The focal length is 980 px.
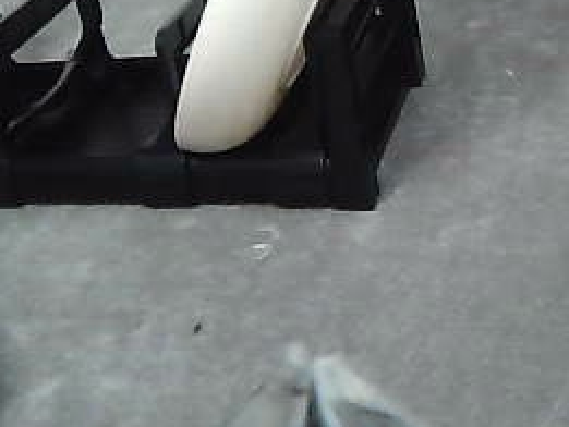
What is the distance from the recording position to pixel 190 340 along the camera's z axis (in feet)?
1.13

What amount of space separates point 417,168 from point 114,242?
129 mm

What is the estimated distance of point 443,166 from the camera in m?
0.41

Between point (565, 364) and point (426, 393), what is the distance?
43 millimetres

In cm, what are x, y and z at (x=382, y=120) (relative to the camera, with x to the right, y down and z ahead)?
(4.3, -4.1, 42.8)

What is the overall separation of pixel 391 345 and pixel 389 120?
141mm

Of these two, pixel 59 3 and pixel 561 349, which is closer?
pixel 561 349

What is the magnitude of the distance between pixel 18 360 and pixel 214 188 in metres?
0.11

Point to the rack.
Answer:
[101, 140]

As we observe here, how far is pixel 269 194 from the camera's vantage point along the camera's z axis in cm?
40.4

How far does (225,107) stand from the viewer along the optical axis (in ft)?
1.17

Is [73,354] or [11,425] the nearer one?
[11,425]

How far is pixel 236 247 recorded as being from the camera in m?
0.39

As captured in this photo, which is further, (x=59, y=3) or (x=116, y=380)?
(x=59, y=3)

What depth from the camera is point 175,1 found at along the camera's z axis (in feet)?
2.08

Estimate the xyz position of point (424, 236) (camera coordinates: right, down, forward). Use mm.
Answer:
(53, 9, 369)

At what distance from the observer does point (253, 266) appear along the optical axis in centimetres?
37.3

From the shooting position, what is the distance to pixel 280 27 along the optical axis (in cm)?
32.9
